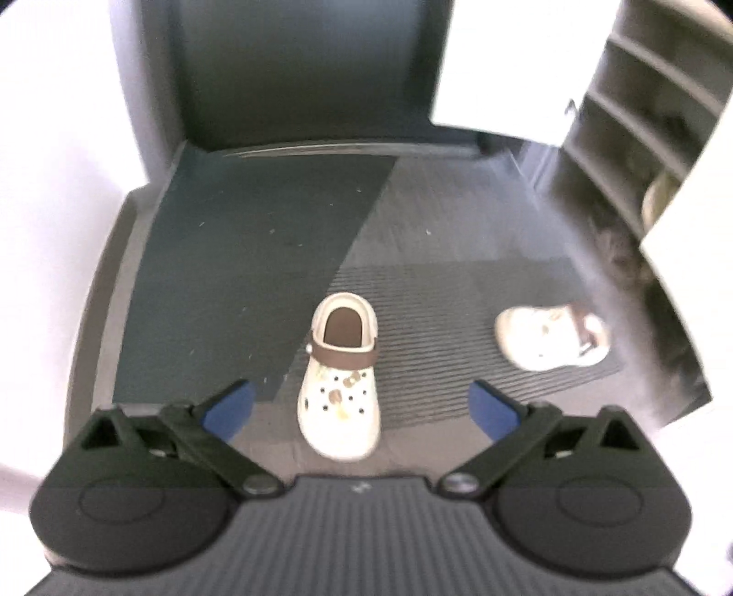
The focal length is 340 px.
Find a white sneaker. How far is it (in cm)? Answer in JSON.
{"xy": [339, 423], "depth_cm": 41.2}
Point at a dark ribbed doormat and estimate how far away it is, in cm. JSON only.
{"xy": [436, 311], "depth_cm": 59.4}
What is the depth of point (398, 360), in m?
0.535
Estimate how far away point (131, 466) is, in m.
0.057
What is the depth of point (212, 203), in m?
0.683
